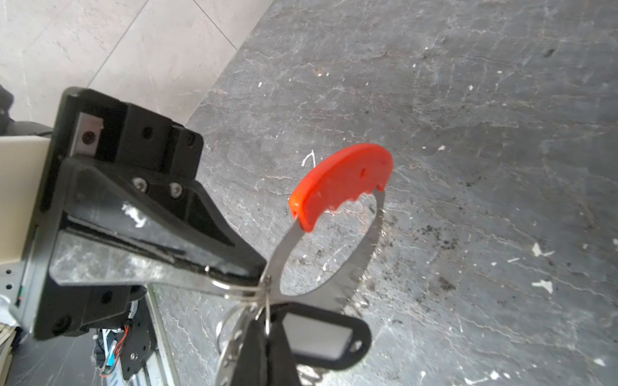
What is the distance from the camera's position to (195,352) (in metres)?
0.376

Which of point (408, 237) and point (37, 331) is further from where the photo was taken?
point (408, 237)

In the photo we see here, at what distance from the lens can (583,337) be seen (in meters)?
0.226

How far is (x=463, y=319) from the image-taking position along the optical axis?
0.847 feet

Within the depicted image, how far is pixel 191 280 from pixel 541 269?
263 mm

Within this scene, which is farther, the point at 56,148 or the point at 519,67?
the point at 519,67

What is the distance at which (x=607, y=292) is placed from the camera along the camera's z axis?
0.228 meters

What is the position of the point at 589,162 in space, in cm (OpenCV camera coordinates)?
(21.7, -2.4, 25.5)

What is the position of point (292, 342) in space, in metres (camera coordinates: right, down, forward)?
(-0.008, 0.054, 0.116)

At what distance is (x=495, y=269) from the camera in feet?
0.850

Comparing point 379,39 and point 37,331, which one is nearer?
point 37,331

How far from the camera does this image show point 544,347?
9.16 inches

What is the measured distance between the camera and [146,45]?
546 mm

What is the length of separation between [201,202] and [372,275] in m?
0.212

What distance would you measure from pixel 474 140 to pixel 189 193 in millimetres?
277

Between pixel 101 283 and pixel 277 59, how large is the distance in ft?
1.608

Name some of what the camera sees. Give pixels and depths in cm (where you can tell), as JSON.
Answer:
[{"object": "key fob", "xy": [323, 339]}, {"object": "key ring", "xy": [340, 181]}, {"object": "bench", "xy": [539, 93], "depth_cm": 28.7}]

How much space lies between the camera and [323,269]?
12.95 inches
